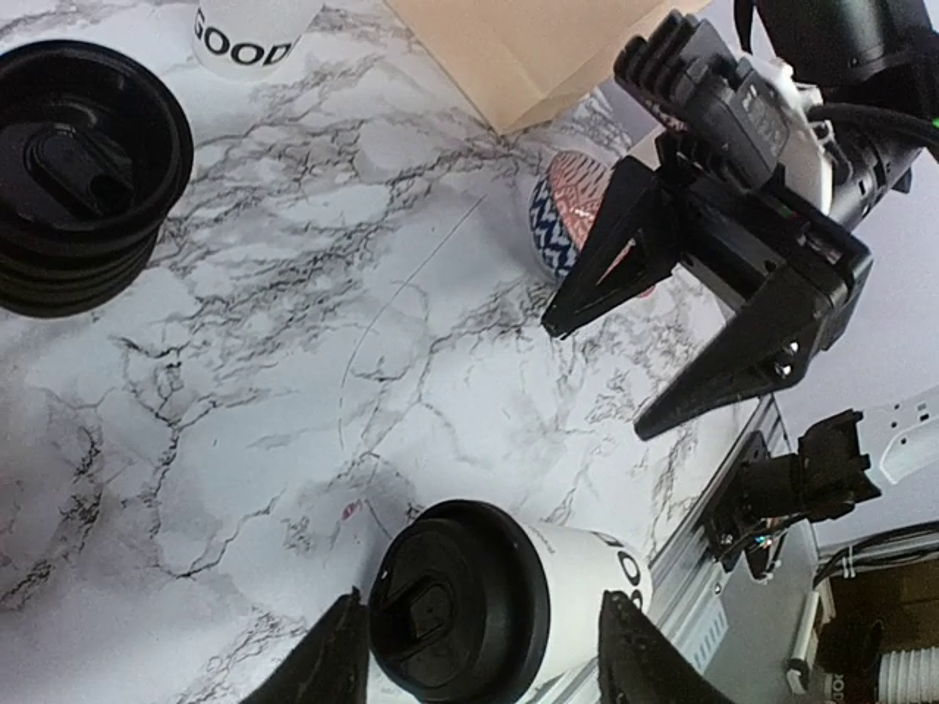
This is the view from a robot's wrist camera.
To tow the cup toward the nearer side edge of the picture, do you pull it left? -> yes
If I push the cup from its right side, will it move away from the centre or toward the centre of the photo? -> away from the centre
